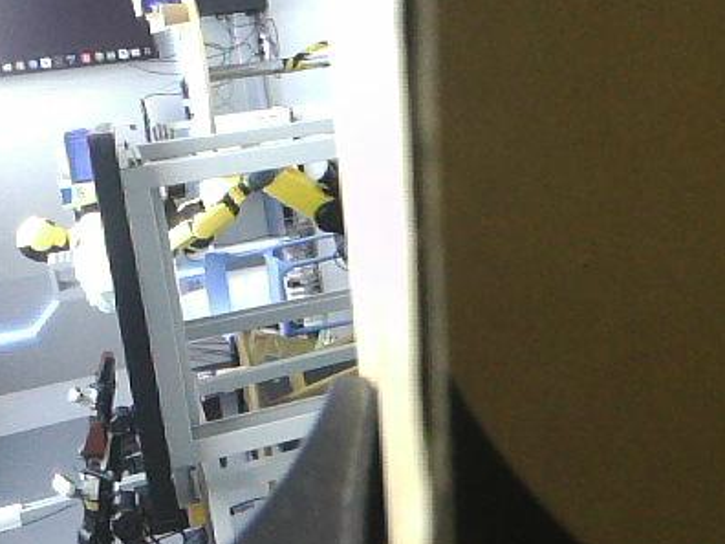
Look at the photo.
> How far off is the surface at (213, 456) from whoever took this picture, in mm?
Estimated at 2410 mm.
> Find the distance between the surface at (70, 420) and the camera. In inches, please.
253.8 in from the camera.
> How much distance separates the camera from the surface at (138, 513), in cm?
It's about 260.4 cm away.
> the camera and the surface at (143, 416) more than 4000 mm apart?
no
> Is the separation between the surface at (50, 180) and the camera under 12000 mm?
yes
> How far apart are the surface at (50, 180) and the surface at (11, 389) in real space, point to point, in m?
Around 1.536 m.
